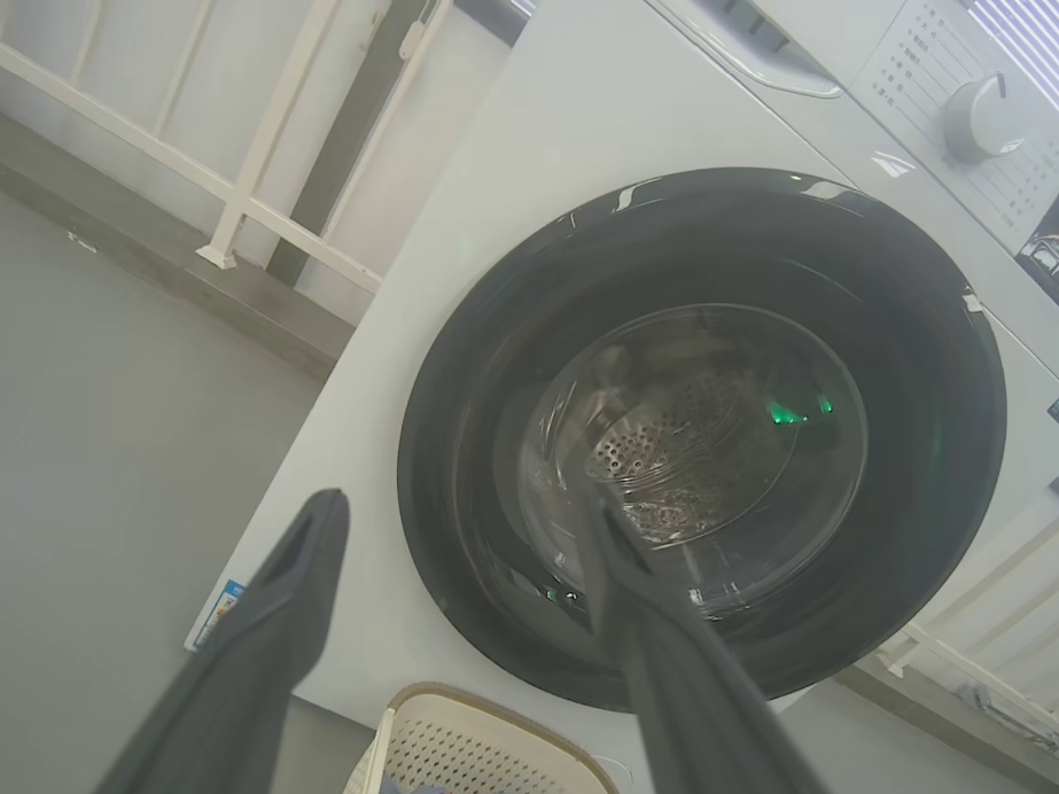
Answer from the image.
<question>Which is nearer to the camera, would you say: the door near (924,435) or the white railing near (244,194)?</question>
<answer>The door.</answer>
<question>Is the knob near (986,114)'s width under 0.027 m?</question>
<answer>Nope.</answer>
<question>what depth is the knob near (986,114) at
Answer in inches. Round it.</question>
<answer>Approximately 14 in.</answer>
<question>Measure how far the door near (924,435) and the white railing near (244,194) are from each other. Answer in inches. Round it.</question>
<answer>Approximately 51 in.</answer>
